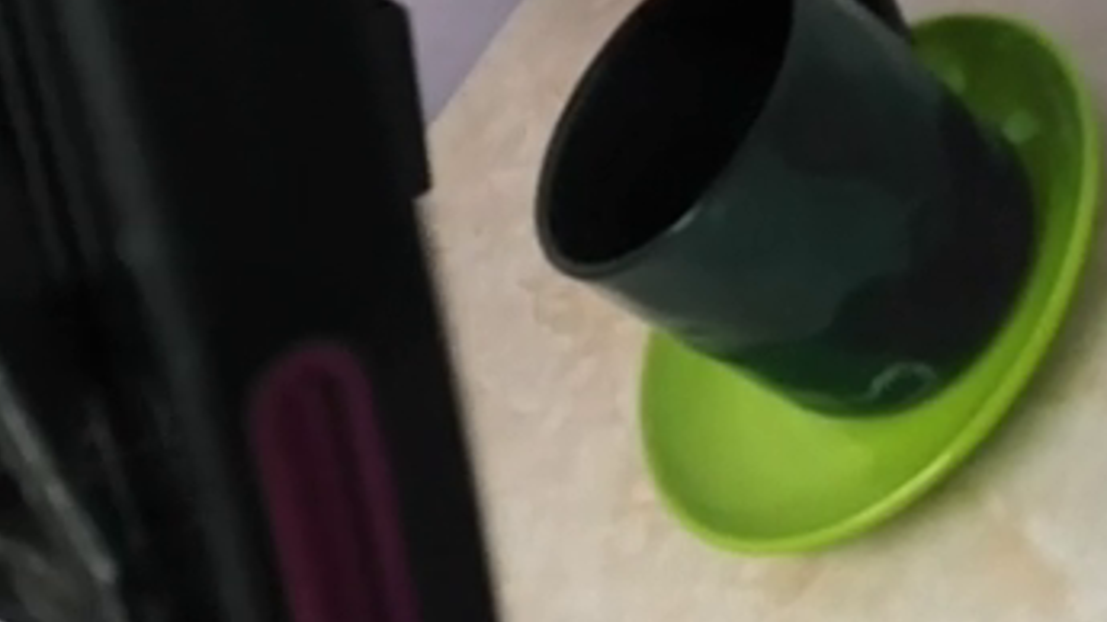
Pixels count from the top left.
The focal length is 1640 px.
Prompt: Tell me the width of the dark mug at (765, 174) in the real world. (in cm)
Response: 8.2

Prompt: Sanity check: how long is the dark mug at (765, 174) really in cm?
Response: 11.5

